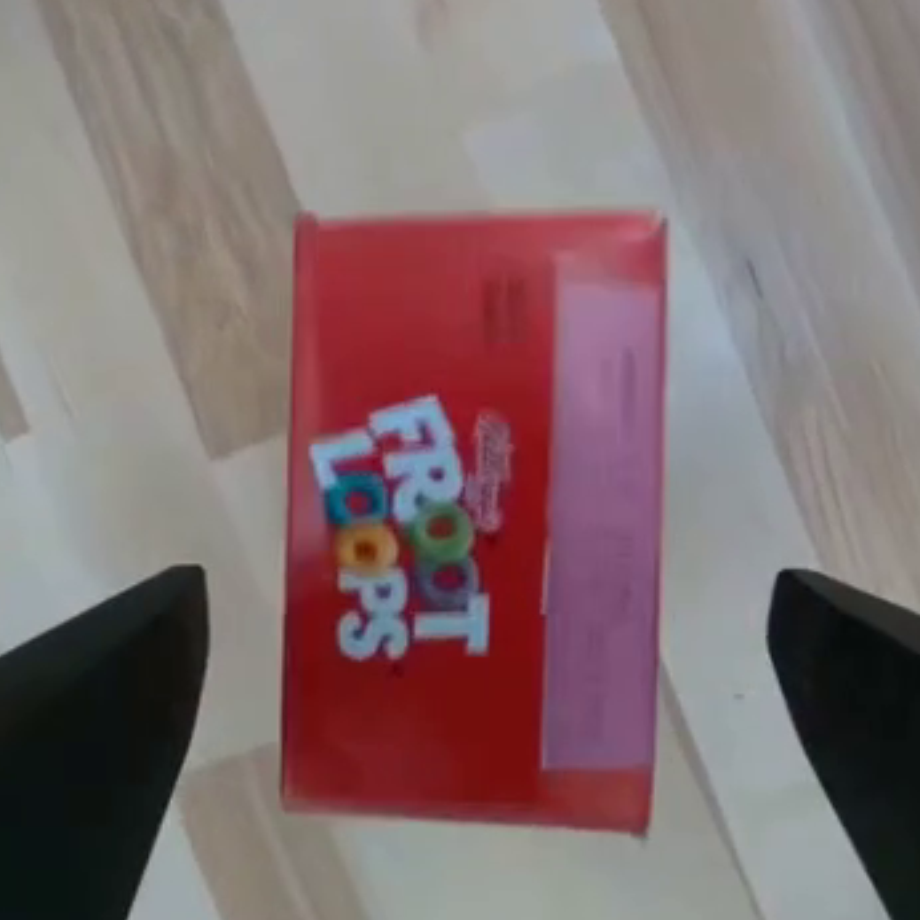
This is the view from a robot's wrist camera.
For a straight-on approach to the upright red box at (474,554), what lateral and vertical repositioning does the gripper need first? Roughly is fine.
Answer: 0.00 m left and 0.01 m up
